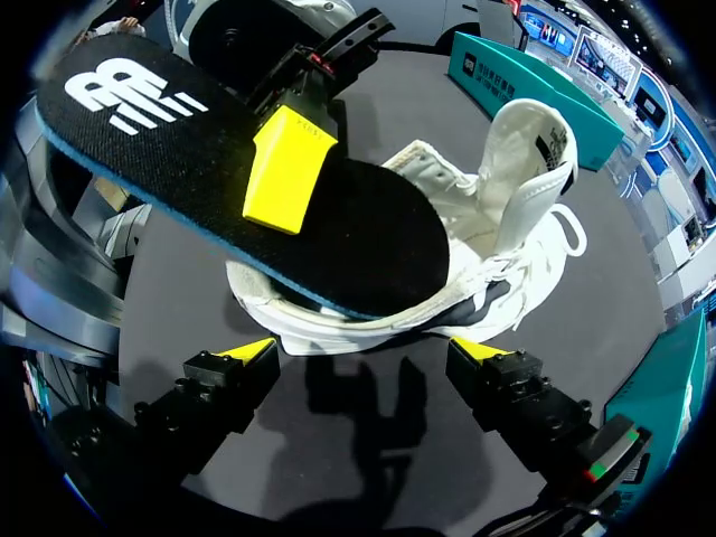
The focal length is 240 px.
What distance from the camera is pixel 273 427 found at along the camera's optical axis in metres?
0.151

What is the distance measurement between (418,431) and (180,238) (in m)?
0.332

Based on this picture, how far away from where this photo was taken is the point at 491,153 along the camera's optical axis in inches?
4.53

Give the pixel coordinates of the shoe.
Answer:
(492, 257)

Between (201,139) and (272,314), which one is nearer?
(201,139)

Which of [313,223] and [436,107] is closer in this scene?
[313,223]

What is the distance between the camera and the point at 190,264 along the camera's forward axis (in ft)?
0.715

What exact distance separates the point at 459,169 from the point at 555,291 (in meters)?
0.197

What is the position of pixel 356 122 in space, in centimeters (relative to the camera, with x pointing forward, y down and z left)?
(33.0, -21.3, 1.1)

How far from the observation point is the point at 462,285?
0.105 m

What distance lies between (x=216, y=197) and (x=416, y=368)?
18.3 cm

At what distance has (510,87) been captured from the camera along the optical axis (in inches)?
10.73

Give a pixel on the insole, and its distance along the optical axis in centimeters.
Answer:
(225, 168), 6.3 centimeters

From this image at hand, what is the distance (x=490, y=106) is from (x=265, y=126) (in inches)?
18.71

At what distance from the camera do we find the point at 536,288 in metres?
0.154

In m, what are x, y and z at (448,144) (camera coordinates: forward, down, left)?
(0.307, -0.167, -0.126)

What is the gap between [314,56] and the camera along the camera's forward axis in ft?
0.279

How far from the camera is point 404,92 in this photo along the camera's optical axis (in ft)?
1.286
